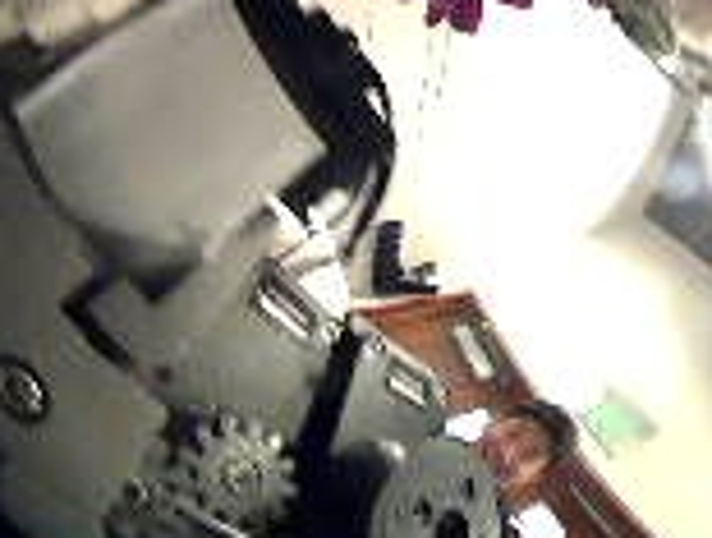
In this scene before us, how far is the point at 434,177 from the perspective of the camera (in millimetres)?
1274

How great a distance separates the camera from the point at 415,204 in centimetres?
136.4

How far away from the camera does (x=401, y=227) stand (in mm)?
1437

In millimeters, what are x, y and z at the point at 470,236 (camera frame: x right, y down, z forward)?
(500, -119, 1581)

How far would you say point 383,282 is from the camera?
1649 millimetres

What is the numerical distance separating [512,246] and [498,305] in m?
0.30

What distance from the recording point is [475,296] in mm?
1695

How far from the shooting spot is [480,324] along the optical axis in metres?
1.70

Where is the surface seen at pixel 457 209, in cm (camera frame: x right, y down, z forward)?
(40.5, -22.3, 142.6)

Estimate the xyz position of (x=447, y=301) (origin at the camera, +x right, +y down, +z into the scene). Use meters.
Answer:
(0.409, 0.165, 1.728)

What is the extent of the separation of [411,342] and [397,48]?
1290 millimetres

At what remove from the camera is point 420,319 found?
178.1 cm

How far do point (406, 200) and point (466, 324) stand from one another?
2.456ft

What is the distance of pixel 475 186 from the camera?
1354 millimetres

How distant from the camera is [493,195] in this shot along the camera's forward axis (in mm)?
1418
